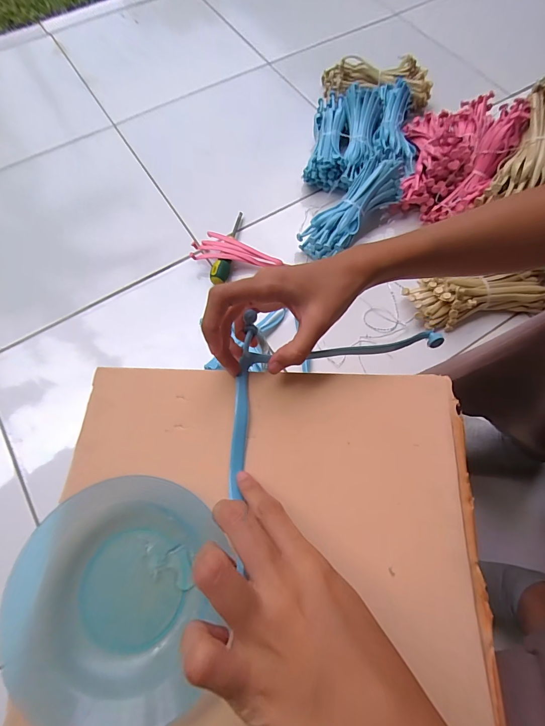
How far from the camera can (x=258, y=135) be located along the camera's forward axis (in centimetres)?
80.6

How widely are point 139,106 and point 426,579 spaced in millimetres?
1260

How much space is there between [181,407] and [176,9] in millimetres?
1122

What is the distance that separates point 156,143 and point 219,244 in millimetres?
482

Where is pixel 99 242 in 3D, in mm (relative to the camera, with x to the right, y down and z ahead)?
(-860, -600, 1682)

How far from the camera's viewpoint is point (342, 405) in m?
0.26

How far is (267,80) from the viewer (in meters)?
0.74

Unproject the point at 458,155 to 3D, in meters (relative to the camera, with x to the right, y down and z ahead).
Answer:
(0.296, -0.331, 0.539)

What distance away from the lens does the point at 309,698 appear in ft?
0.44

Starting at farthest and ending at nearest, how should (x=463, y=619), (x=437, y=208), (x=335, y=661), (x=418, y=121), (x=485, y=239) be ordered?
(x=418, y=121) → (x=437, y=208) → (x=485, y=239) → (x=463, y=619) → (x=335, y=661)

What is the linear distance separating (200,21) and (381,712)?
1.25 metres

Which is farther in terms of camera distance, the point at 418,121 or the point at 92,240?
the point at 92,240

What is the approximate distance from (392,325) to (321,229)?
0.656 feet

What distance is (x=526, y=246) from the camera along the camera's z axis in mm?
260

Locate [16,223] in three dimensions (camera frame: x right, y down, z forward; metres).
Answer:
(-1.195, -0.651, 1.581)

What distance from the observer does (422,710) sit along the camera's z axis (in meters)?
0.14

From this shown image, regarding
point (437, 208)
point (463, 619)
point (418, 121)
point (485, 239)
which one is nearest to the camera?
point (463, 619)

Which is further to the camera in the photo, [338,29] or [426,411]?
[338,29]

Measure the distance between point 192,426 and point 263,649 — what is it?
14.6 cm

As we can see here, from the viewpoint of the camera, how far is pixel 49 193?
152.1 cm

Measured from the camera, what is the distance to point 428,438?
9.87 inches

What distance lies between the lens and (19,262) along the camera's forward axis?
1.64 meters
